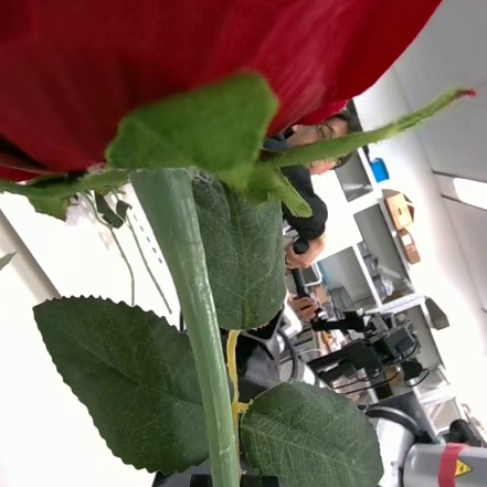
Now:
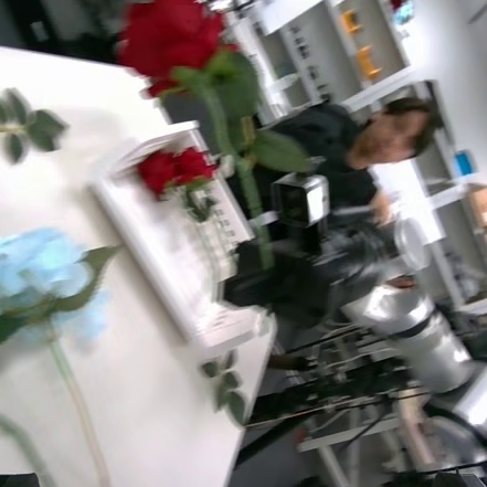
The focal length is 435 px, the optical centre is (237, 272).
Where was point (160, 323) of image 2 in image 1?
hidden
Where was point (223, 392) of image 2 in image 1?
hidden
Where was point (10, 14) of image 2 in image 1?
out of view
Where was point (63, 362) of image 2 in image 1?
out of view
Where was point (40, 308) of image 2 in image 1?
out of view
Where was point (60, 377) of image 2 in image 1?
out of view
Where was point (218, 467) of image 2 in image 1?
out of view
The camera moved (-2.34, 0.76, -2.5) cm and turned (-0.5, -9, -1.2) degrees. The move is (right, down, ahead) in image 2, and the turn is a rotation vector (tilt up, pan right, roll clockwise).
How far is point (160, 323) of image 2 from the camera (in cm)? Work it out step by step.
Same point in image 1: hidden, so can't triangulate
Depth ≈ 68.8 cm
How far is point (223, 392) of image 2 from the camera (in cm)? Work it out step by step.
Same point in image 1: hidden, so can't triangulate
Depth ≈ 76.4 cm
